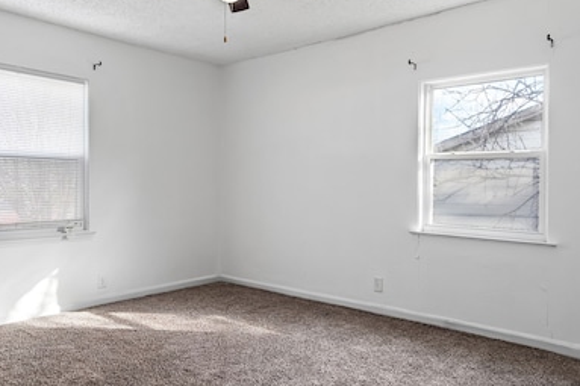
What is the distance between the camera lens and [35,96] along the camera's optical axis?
4135 mm

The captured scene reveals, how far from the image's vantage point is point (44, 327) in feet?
12.7

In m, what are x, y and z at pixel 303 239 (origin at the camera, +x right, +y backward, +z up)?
(0.13, -4.99, -0.46)

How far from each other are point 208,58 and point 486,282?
3.57 meters

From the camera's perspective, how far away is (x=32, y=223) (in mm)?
4125

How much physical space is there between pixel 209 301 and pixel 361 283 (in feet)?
4.72

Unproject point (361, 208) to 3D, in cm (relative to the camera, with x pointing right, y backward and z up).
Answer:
(64, -452, -13)

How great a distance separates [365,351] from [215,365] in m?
1.02

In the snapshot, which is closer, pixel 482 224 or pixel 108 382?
pixel 108 382

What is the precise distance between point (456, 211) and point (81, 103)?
339 cm

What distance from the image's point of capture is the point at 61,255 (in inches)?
171

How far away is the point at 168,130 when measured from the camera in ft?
17.0

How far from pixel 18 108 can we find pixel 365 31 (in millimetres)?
3034

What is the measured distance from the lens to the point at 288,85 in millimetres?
5091

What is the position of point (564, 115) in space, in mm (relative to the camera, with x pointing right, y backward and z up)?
(1823, -3382, 518)

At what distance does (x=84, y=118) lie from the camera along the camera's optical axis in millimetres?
4473

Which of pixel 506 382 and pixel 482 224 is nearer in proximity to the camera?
pixel 506 382

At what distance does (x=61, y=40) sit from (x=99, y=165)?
1153 mm

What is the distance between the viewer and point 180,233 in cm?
535

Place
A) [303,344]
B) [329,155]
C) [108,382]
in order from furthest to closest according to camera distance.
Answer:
1. [329,155]
2. [303,344]
3. [108,382]

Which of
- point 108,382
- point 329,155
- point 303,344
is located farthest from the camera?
point 329,155

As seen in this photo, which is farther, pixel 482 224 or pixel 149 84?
pixel 149 84

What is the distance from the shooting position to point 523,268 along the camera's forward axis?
3593mm
